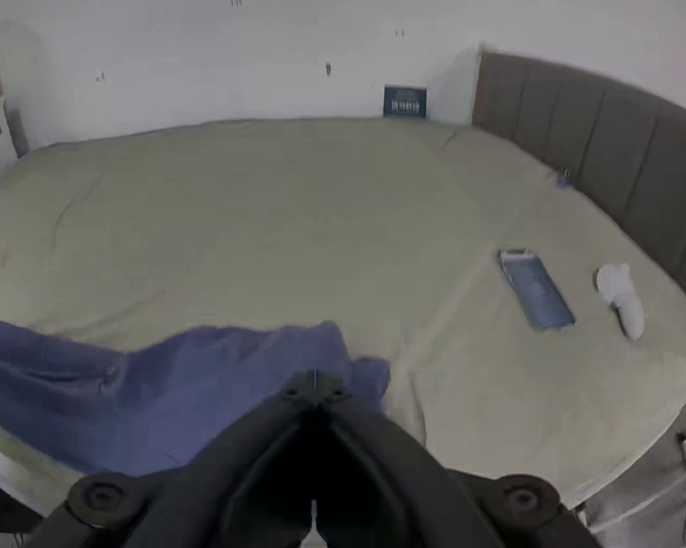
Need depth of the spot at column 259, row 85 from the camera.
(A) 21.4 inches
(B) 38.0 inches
(B) 38.0 inches
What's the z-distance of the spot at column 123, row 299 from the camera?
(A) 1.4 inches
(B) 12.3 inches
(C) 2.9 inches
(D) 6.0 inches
(B) 12.3 inches
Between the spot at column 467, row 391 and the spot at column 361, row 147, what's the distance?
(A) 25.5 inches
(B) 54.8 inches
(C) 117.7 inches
(A) 25.5 inches
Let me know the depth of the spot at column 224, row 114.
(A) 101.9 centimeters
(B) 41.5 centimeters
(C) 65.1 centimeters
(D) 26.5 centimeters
(A) 101.9 centimeters
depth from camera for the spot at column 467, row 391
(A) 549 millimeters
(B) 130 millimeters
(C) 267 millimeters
(C) 267 millimeters
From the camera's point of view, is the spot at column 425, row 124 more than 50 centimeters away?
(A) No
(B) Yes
(B) Yes
